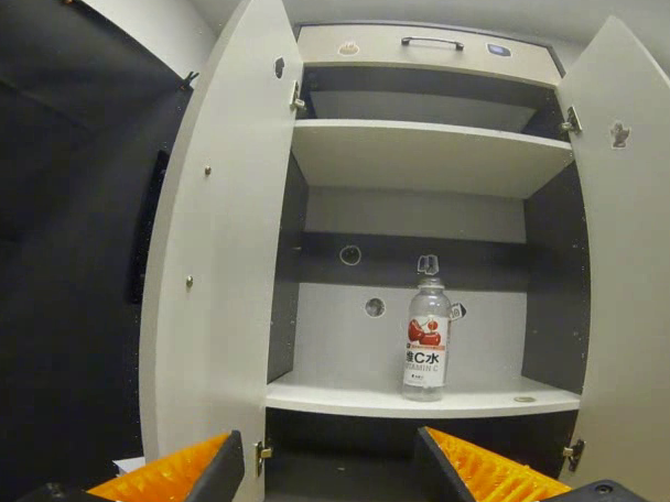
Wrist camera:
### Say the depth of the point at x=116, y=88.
Around 83.8 cm.

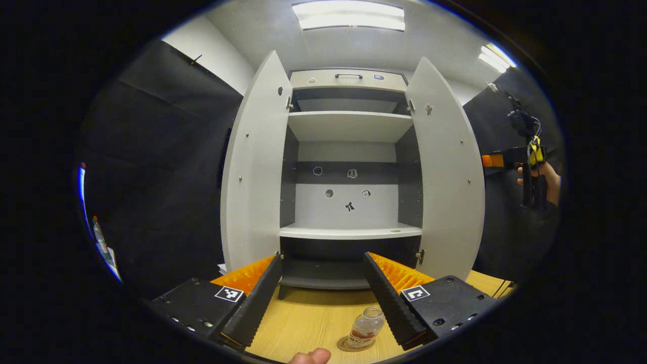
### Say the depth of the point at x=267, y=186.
Around 36.6 cm.

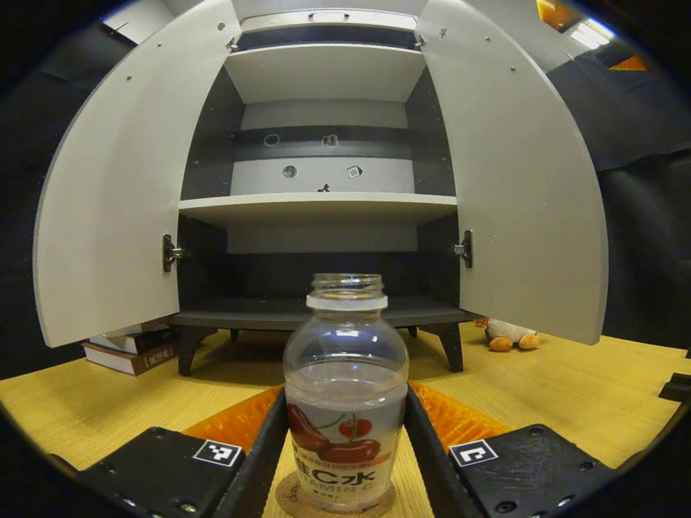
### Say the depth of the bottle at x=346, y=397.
Around 9.6 cm.

